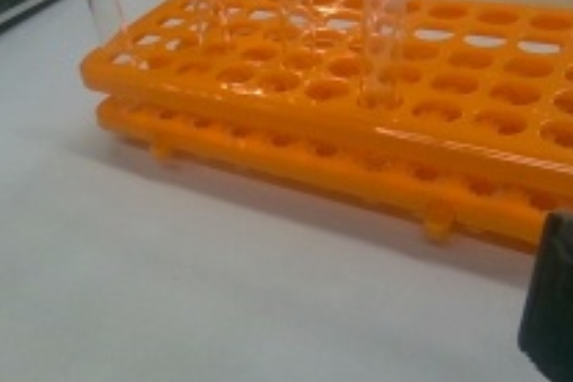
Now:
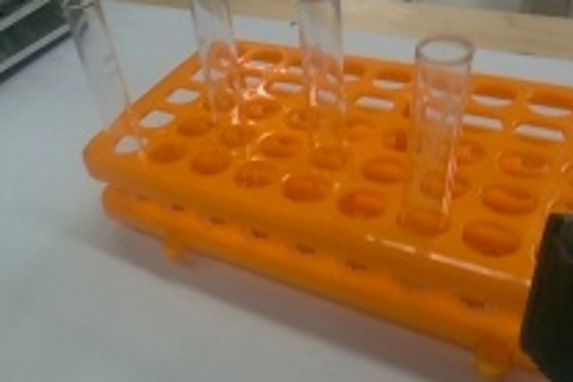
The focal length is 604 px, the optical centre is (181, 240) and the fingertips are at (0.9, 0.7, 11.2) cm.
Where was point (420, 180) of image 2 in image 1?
[378, 72]
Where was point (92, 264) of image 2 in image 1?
[86, 171]
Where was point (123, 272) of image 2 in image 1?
[114, 177]
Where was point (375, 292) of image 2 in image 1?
[339, 173]
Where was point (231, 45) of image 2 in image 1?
out of view
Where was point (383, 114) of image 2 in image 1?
[348, 30]
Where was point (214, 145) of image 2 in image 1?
[199, 55]
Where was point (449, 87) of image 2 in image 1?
out of view
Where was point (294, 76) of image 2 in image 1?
[272, 5]
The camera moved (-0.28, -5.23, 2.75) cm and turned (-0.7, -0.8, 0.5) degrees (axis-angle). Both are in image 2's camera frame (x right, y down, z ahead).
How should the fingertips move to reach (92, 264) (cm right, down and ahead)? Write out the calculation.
In image 1: (86, 171)
Lens distortion: small
Without the rotation = (86, 171) rotated by (0.7, 0.8, -0.5) degrees = (94, 164)
Shift in y = 164 - 264 = -100 px
Pixels from centre = 164 - 240 = -76 px
Depth = (focal length × move down - pixels from centre × move ahead) / shift = (604 × (-5.23) - (-76) × 2.75) / (-100) = (-3158.92 - (-209)) / (-100) = -2949.92 / (-100) = 29.5 cm
Right of the camera = (x - centre x) × depth / focal length = (92 - 181) × 29.5 / 604 = -4.3 cm
Down from the camera = (y - centre y) × depth / focal length = (264 - 240) × 29.5 / 604 = 1.2 cm
Offset = (right, down, depth) - fingertips = (-4.3, 1.2, 29.5) - (0.9, 0.7, 11.2) = (-5.2, 0.5, 18.3) cm
Between the fingers? no
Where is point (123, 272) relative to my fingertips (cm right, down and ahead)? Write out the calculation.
In image 1: (114, 177)
Lens distortion: small
Without the rotation = (114, 177) rotated by (0.7, 0.8, -0.5) degrees = (122, 170)
Shift in y = 170 - 272 = -102 px
Pixels from centre = 170 - 240 = -70 px
Depth = (focal length × move down - pixels from centre × move ahead) / shift = (604 × (-5.23) - (-70) × 2.75) / (-102) = (-3158.92 - (-192.5)) / (-102) = -2966.42 / (-102) = 29.1 cm
Right of the camera = (x - centre x) × depth / focal length = (123 - 181) × 29.1 / 604 = -2.8 cm
Down from the camera = (y - centre y) × depth / focal length = (272 - 240) × 29.1 / 604 = 1.5 cm
Offset = (right, down, depth) - fingertips = (-2.8, 1.5, 29.1) - (0.9, 0.7, 11.2) = (-3.7, 0.8, 17.9) cm
Between the fingers? no
